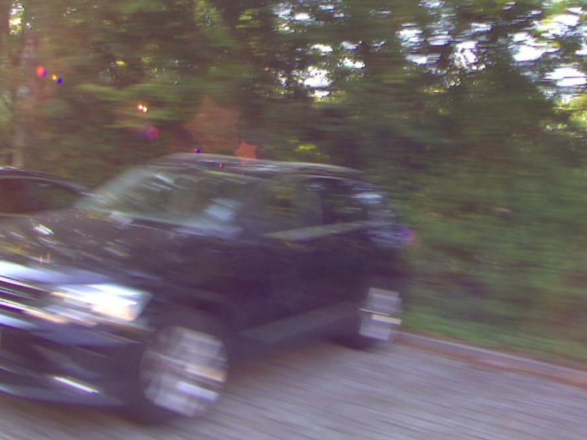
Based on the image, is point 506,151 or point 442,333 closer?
point 442,333

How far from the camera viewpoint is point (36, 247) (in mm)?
3581

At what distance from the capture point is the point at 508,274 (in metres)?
8.21

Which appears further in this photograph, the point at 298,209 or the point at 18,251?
the point at 298,209

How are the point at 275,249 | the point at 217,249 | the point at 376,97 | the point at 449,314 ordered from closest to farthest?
the point at 217,249 → the point at 275,249 → the point at 449,314 → the point at 376,97

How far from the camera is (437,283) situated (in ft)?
28.0

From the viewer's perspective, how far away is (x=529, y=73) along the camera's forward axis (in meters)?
8.39

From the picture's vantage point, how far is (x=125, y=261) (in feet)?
11.8

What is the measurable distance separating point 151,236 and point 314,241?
4.81ft

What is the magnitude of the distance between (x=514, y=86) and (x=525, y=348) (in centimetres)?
377

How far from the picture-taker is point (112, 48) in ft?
30.4

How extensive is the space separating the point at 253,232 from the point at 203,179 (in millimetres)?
822

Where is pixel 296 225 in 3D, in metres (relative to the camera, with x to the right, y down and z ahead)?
(0.02, 0.04, 5.08)

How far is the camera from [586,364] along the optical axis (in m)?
6.01

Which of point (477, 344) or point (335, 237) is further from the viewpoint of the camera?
point (477, 344)

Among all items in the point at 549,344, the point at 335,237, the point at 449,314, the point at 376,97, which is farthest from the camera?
the point at 376,97

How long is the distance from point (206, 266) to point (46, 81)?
8505 mm

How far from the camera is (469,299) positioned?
23.0 ft

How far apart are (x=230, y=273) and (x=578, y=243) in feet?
15.8

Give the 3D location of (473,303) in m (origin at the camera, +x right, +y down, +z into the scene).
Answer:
(1.99, 0.89, 7.29)

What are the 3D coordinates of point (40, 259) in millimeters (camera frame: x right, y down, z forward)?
(-1339, 203, 3469)

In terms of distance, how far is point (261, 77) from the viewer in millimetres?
10121

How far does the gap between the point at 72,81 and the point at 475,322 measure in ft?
22.0
